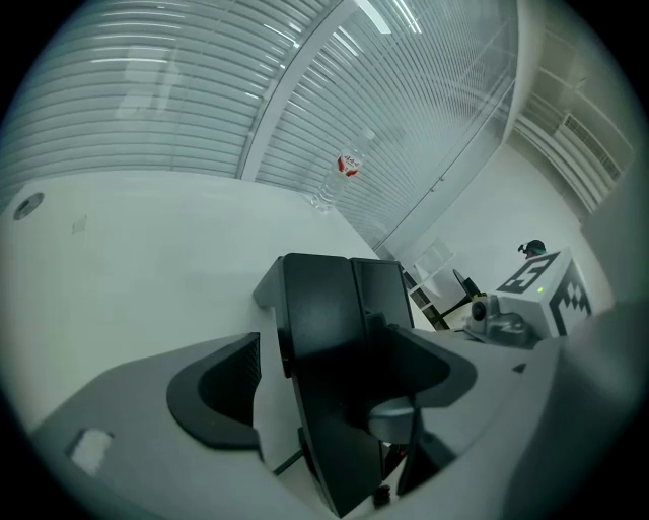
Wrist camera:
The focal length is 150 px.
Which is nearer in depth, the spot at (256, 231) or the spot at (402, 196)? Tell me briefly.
The spot at (256, 231) is in front.
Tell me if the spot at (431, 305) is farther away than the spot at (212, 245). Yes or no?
Yes
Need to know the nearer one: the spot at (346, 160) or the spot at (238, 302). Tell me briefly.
That's the spot at (238, 302).
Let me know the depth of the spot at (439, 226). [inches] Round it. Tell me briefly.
68 inches or so.
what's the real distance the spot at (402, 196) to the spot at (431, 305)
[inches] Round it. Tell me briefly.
Around 74 inches.
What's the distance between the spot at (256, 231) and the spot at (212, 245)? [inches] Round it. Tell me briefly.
About 3 inches, straight-line.
